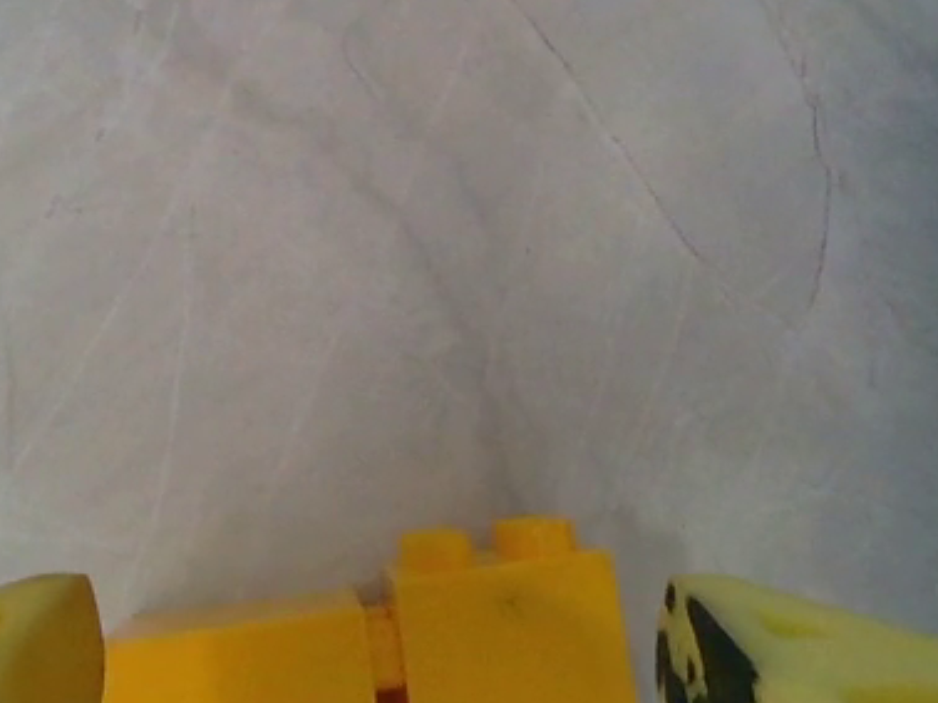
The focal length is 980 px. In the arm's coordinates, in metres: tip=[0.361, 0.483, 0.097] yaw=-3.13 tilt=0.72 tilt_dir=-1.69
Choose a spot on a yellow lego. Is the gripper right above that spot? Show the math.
Yellow lego: pixel (472, 696)
Spot straight below the gripper: (339, 585)
Gap right in the picture ≈ 0.019 m
Gap up in the picture ≈ -0.015 m
Picture right, in the arm's axes = (cos(yaw), sin(yaw)) = (cos(-3.13), sin(-3.13)) = (-1.000, -0.012)
Picture up, in the arm's axes = (-sin(yaw), cos(yaw)) = (0.012, -1.000)
Move = gap right · picture right + gap up · picture up = 0.019 · (-1.000, -0.012) + (-0.015) · (0.012, -1.000) = (-0.019, 0.015) m
Target = tip + move = (0.361, 0.483) + (-0.019, 0.015) = (0.342, 0.498) m
Length of the move = √((-0.019)² + 0.015²) = 0.024 m
Lined up (within 0.02 m)? 0.024 ≥ 0.02, so no
